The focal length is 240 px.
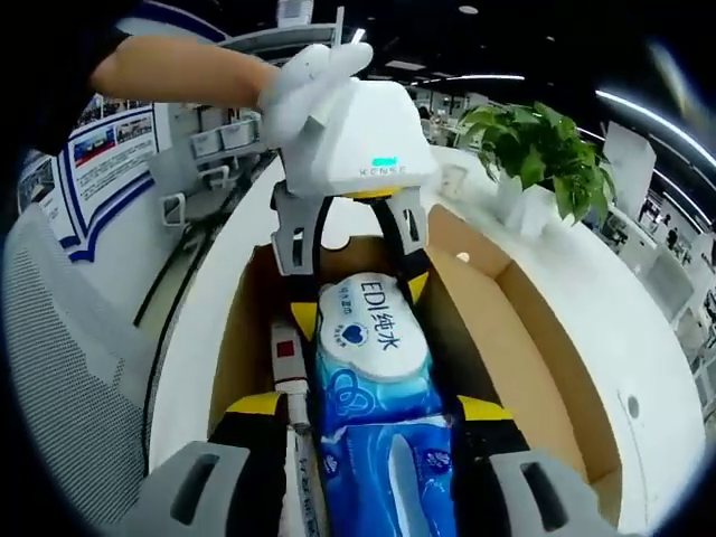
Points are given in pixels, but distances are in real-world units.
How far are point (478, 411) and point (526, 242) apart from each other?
1.579 ft

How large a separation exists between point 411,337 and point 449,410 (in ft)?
0.201

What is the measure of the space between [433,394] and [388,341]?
0.049m

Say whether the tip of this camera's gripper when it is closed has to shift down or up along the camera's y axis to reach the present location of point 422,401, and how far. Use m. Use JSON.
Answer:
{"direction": "down", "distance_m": 0.021}

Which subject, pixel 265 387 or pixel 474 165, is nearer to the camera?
pixel 265 387

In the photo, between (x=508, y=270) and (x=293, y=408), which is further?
(x=508, y=270)

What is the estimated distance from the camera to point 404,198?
15.6 centimetres

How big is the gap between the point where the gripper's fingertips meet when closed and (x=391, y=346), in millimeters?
34

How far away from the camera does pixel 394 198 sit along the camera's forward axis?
15.3cm

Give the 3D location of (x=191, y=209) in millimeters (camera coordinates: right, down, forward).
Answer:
(-1247, -548, 1255)

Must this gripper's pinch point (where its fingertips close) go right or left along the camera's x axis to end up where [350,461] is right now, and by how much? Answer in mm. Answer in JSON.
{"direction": "left", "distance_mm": 22}

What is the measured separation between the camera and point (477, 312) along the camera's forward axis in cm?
16.9

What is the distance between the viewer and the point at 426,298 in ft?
0.637

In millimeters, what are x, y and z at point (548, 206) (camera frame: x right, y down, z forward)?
(391, -177, 383)

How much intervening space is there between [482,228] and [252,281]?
1.449 feet

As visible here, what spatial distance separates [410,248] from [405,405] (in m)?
0.113

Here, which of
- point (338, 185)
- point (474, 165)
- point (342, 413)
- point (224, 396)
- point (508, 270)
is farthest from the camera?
point (474, 165)

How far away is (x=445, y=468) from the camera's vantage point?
102mm

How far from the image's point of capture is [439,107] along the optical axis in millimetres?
4727

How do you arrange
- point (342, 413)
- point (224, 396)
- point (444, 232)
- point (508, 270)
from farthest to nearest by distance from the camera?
point (508, 270) → point (444, 232) → point (342, 413) → point (224, 396)

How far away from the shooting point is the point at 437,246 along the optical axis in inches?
9.28

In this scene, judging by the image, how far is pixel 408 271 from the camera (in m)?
0.185

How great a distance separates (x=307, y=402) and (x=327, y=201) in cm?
14.6

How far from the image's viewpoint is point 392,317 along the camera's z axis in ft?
0.584

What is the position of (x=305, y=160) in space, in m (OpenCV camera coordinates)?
(-0.025, -0.051, 0.083)

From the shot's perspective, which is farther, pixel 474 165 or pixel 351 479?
pixel 474 165

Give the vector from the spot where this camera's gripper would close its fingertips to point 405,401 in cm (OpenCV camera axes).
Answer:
(1.2, 1.9, 1.3)
